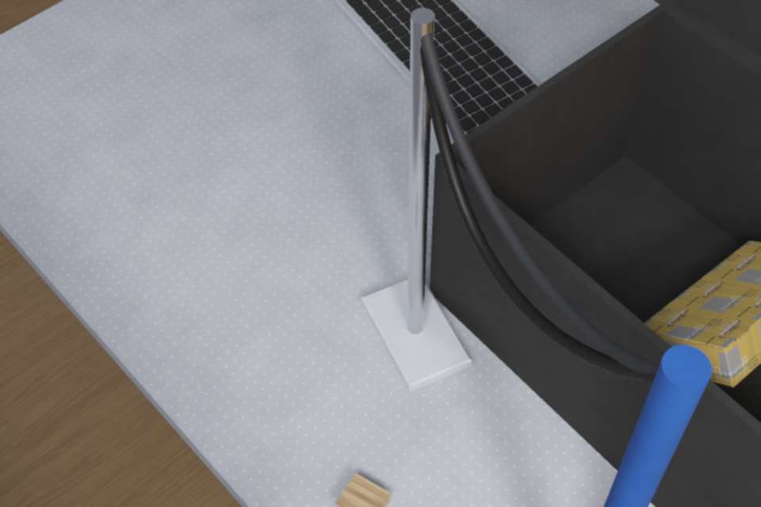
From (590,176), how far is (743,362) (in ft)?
1.121

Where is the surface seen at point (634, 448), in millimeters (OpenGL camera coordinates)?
(152, -117, -648)

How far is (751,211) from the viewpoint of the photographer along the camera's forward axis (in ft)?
3.676

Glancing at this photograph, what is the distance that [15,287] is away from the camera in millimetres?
1944

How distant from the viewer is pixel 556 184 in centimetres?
115.7

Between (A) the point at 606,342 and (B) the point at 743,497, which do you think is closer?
(A) the point at 606,342

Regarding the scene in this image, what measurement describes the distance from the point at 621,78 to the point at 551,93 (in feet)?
0.393

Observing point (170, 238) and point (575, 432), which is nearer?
point (575, 432)

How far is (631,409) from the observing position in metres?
0.930

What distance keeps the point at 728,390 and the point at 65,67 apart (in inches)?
33.75

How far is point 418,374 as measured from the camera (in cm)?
106.3

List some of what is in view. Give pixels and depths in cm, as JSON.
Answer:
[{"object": "box", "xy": [720, 316], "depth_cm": 95.2}]

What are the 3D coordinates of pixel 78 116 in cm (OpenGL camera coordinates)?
(-35.9, 16.3, -128.8)

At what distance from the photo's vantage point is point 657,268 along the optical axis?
114.7 cm

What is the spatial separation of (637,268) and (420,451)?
0.312m

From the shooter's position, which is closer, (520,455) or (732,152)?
(520,455)

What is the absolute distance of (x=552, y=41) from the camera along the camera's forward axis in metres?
1.350

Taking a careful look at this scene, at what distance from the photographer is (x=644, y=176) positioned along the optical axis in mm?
1219
